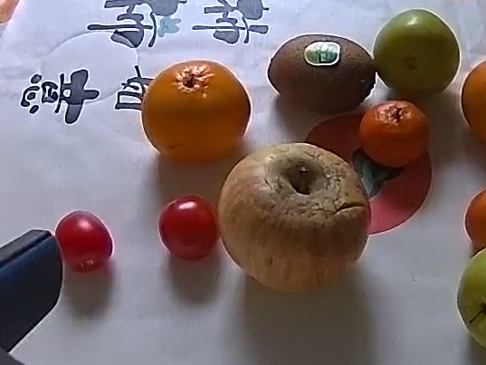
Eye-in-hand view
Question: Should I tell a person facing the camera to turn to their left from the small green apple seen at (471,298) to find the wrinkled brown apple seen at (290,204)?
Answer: no

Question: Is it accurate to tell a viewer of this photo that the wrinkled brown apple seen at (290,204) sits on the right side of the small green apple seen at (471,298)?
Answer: no

